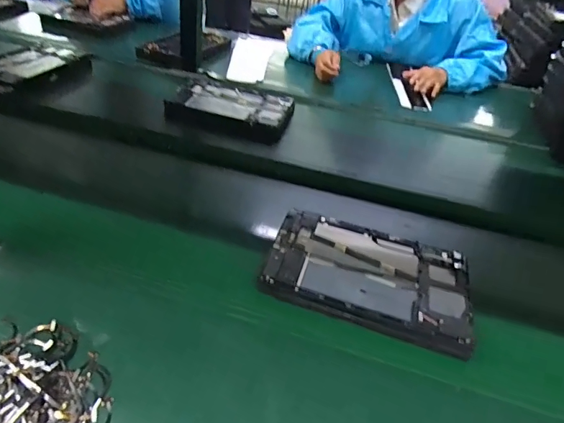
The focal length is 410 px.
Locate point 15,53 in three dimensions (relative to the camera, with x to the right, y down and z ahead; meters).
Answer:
(-0.559, -0.332, 0.819)

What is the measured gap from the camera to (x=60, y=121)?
1.989 feet

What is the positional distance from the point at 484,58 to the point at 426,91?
0.191 metres

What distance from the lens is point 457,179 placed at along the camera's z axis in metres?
1.348

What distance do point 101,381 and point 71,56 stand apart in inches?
30.17

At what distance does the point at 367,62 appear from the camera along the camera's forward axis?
112.7cm

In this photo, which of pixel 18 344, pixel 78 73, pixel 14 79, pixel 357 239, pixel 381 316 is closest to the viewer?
pixel 18 344

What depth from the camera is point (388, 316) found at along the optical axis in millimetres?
465

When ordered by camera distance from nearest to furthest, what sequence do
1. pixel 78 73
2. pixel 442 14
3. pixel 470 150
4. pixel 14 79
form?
1. pixel 14 79
2. pixel 78 73
3. pixel 442 14
4. pixel 470 150

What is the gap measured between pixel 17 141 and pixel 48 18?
64.5cm

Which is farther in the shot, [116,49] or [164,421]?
[116,49]

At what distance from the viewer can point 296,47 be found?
1.067 metres

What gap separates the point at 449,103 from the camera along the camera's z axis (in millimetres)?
1092

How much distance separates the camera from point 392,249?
0.557m

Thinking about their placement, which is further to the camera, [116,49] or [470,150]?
[470,150]

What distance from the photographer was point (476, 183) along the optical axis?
1327mm

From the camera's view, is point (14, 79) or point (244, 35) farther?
point (244, 35)

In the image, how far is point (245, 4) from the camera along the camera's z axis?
7.750 ft

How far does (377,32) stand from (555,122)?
1.536 feet

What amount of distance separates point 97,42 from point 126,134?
426mm

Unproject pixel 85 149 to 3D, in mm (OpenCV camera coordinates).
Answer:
(-352, -111, 711)

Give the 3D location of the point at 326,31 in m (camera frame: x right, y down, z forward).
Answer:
(0.116, -0.473, 1.093)

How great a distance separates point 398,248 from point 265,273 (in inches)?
7.52
